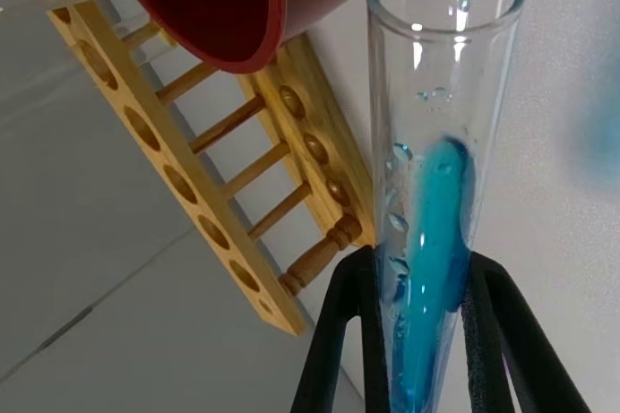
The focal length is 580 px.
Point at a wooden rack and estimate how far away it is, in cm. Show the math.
Position in the image: (289, 94)
Edges: (164, 180), (321, 70)
Span in pixels = √((321 - 164)² + (180 - 70)²) = 192 px
Real span ≈ 9.3 cm
Depth = focal length × real span / span in pixels = 580 × 9.3 / 192 = 28.1 cm
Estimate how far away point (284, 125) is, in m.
0.321
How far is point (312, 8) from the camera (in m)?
0.130
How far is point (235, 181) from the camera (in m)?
0.320
